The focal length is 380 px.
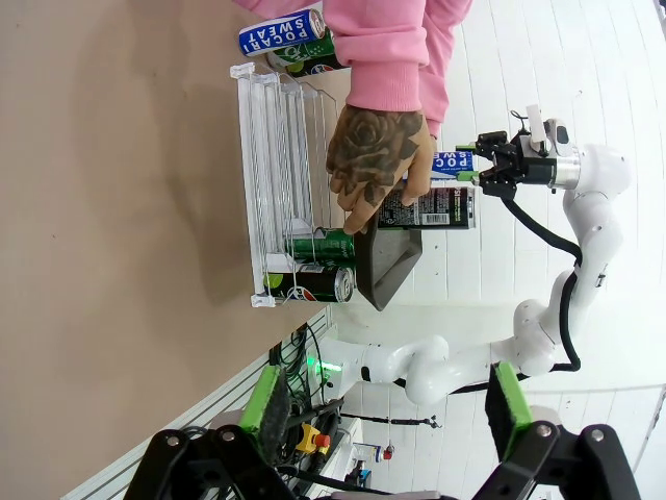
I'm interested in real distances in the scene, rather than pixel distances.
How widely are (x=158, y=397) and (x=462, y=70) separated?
6.732ft

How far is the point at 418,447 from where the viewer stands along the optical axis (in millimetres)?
2193

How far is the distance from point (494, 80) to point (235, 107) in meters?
1.73

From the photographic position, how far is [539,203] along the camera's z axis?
176.7 centimetres

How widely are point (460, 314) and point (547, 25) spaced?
1.73 meters

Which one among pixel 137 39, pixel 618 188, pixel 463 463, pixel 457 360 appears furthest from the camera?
pixel 463 463

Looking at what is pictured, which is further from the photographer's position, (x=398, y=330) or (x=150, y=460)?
(x=398, y=330)

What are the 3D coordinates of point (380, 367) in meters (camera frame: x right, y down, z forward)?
(0.141, 0.329, 1.057)

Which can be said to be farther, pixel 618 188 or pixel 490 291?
pixel 490 291

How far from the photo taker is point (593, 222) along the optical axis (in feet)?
1.79

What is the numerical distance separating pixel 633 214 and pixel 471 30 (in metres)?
1.33

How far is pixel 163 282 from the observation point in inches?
16.48

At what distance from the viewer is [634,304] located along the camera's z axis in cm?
161.4

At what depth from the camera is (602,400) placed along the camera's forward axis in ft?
5.75

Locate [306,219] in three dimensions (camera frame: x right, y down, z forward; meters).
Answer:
(-0.051, -0.069, 0.749)

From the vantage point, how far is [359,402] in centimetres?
232.7

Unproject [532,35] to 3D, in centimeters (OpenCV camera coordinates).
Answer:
(108.8, -118.2, 160.0)

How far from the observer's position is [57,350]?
0.28m

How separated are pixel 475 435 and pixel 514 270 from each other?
1.05 m

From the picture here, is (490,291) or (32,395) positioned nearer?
(32,395)

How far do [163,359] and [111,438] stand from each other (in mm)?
119

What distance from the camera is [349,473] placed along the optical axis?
47.49 inches

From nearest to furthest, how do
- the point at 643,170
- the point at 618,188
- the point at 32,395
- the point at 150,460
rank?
1. the point at 150,460
2. the point at 32,395
3. the point at 618,188
4. the point at 643,170
